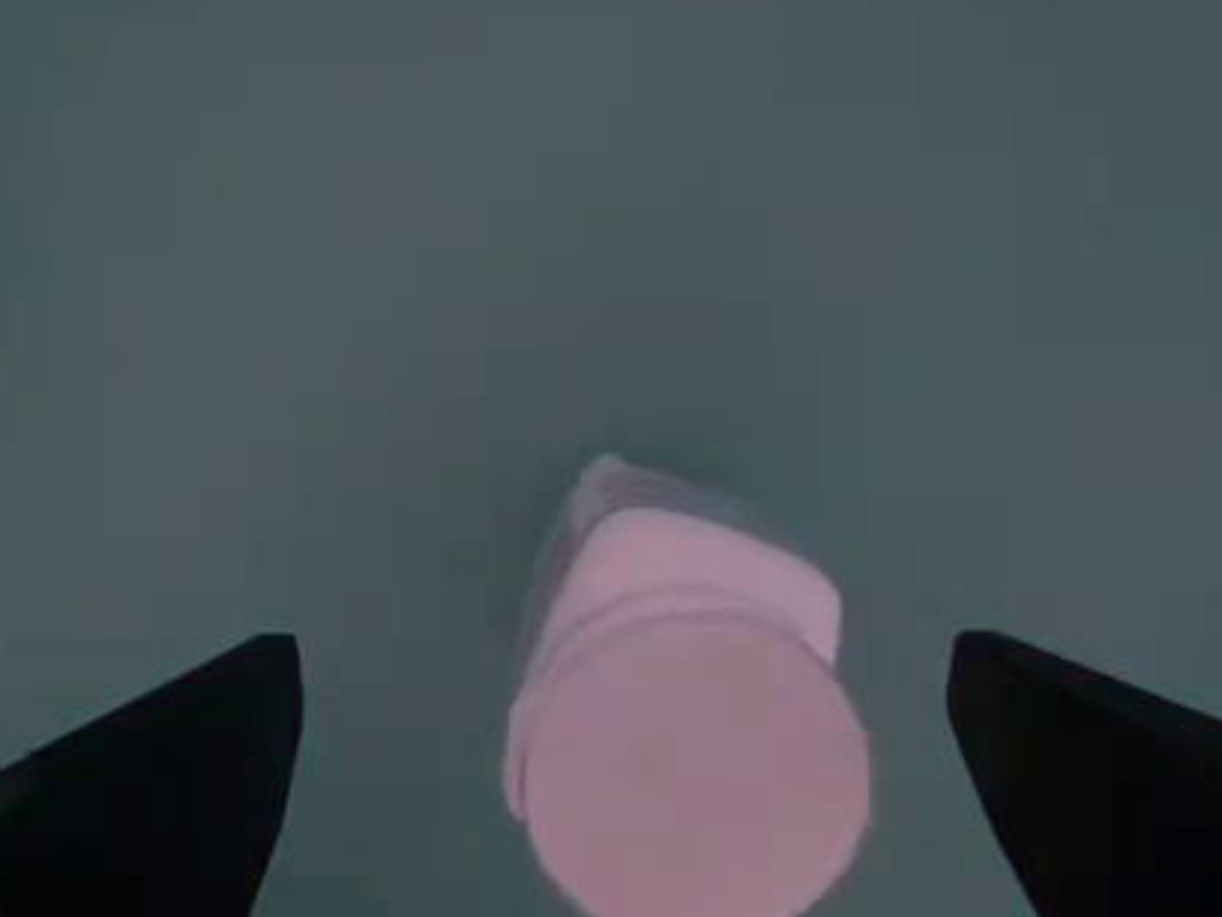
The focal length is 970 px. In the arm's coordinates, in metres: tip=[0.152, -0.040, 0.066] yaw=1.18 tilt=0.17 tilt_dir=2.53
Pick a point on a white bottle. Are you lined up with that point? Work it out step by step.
White bottle: at (690, 798)
Going straight down, the gripper lands at: (631, 681)
Offset right in the picture ~ 0.004 m
Offset up in the picture ~ -0.004 m
Picture right, in the arm's axes = (cos(yaw), sin(yaw)) = (cos(1.18), sin(1.18)) = (0.381, 0.925)
Picture up, in the arm's axes = (-sin(yaw), cos(yaw)) = (-0.925, 0.381)
Move = offset right * picture right + offset up * picture up = 0.004 * (0.381, 0.925) + (-0.004) * (-0.925, 0.381) = (0.005, 0.002) m
Goal = tip + move = (0.152, -0.040) + (0.005, 0.002) = (0.157, -0.038) m
Distance to move = sqrt(0.005**2 + 0.002**2) = 0.005 m
Lined up (within 0.02 m)? 0.005 < 0.02, so yes
